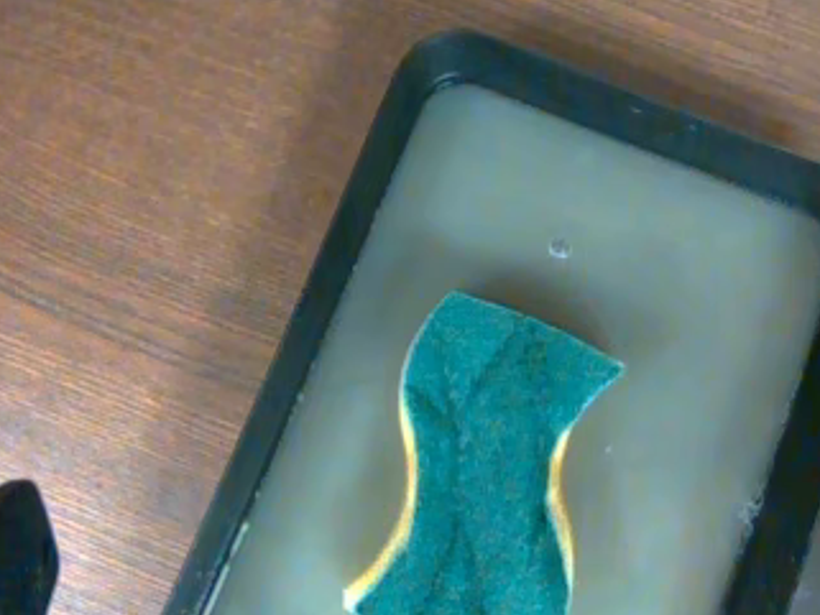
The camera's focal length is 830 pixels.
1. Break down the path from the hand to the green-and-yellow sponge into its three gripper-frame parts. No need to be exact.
Right: 1 mm, down: 155 mm and forward: 125 mm
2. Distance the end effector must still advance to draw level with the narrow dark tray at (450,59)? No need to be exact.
243 mm
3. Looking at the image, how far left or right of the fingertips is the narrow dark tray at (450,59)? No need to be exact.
Left: 6 mm
